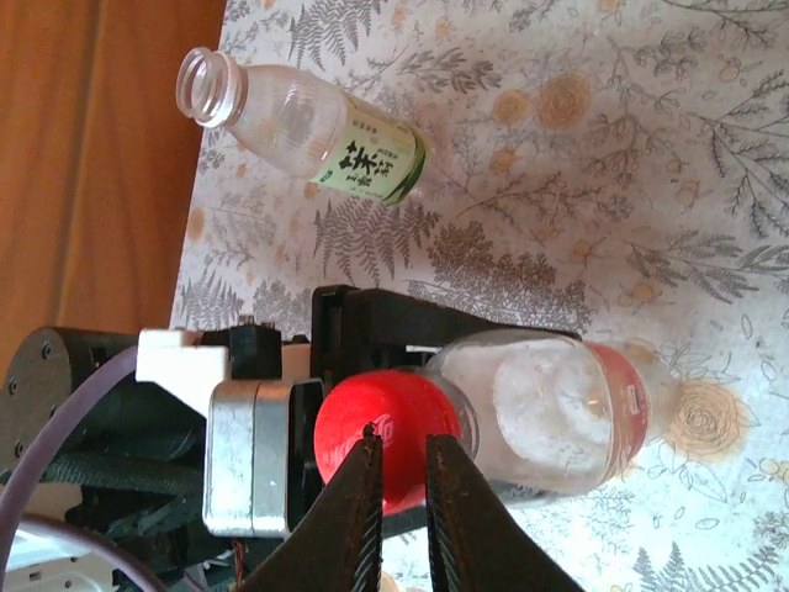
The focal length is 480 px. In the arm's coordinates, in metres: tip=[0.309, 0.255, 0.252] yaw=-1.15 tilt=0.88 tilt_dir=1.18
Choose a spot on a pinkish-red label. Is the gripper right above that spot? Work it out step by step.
Pinkish-red label: pixel (625, 387)
Where the gripper would land: (406, 461)
Offset right in the image ≈ 0.014 m
Offset up in the image ≈ 0.009 m
Image right, in the arm's axes = (cos(yaw), sin(yaw)) = (cos(-1.15), sin(-1.15)) = (0.408, -0.913)
Image up, in the arm's axes = (-sin(yaw), cos(yaw)) = (0.913, 0.408)
Move = offset right × image right + offset up × image up = 0.014 × (0.408, -0.913) + 0.009 × (0.913, 0.408) = (0.014, -0.009) m
New position = tip + move = (0.309, 0.255) + (0.014, -0.009) = (0.323, 0.246) m
Distance to move = √(0.014² + (-0.009)²) = 0.017 m
Lined up (within 0.02 m)? 0.017 < 0.02, so yes
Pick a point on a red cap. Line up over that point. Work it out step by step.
Red cap: pixel (407, 407)
Where the gripper would land: (406, 461)
Offset right in the image ≈ -0.001 m
Offset up in the image ≈ 0.010 m
Image right, in the arm's axes = (cos(yaw), sin(yaw)) = (cos(-1.15), sin(-1.15)) = (0.408, -0.913)
Image up, in the arm's axes = (-sin(yaw), cos(yaw)) = (0.913, 0.408)
Move = offset right × image right + offset up × image up = -0.001 × (0.408, -0.913) + 0.010 × (0.913, 0.408) = (0.009, 0.005) m
New position = tip + move = (0.309, 0.255) + (0.009, 0.005) = (0.318, 0.260) m
Distance to move = √(0.009² + 0.005²) = 0.010 m
Already lined up (within 0.02 m)? 0.010 < 0.02, so yes
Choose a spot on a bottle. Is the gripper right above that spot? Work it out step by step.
Bottle: pixel (316, 132)
Where the gripper would land: (406, 461)
Offset right in the image ≈ -0.153 m
Offset up in the image ≈ 0.159 m
Image right, in the arm's axes = (cos(yaw), sin(yaw)) = (cos(-1.15), sin(-1.15)) = (0.408, -0.913)
Image up, in the arm's axes = (-sin(yaw), cos(yaw)) = (0.913, 0.408)
Move = offset right × image right + offset up × image up = -0.153 × (0.408, -0.913) + 0.159 × (0.913, 0.408) = (0.083, 0.205) m
New position = tip + move = (0.309, 0.255) + (0.083, 0.205) = (0.392, 0.460) m
Distance to move = √(0.083² + 0.205²) = 0.221 m
Lined up (within 0.02 m)? 0.221 ≥ 0.02, so no
